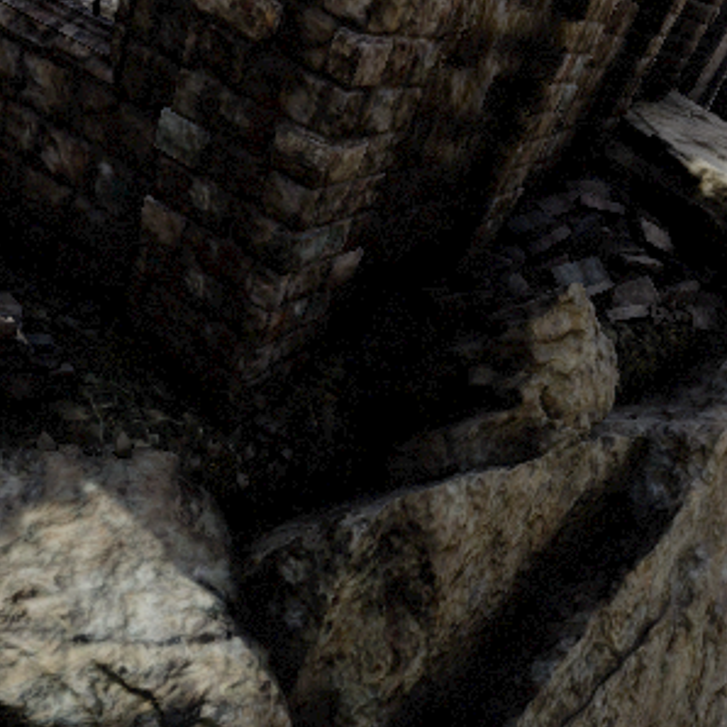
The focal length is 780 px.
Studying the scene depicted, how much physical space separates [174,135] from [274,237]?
1082 millimetres

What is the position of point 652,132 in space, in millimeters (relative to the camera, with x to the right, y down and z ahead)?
(5351, -4321, 16492)

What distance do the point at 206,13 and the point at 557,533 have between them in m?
5.88

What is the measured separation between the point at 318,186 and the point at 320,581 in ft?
9.00

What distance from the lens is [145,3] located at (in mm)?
5982

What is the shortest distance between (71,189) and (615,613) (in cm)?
658

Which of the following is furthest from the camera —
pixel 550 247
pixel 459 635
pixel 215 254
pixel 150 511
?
pixel 550 247

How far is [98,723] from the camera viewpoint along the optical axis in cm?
400

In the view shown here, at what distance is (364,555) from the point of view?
18.3 ft

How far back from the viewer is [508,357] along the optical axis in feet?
24.3

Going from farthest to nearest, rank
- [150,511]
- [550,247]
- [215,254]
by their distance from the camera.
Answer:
[550,247] → [215,254] → [150,511]

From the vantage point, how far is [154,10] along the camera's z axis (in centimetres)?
597

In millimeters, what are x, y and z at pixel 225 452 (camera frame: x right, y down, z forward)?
(-1178, 759, 6326)

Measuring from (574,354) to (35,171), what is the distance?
538 centimetres

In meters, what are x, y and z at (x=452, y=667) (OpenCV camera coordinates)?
(0.73, 2.69, 6.84)

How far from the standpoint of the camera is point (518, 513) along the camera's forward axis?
7214 millimetres

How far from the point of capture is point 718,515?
981cm

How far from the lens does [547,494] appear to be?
25.1ft

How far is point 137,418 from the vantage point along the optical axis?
610cm

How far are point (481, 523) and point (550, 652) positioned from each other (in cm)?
175

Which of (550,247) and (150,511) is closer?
(150,511)
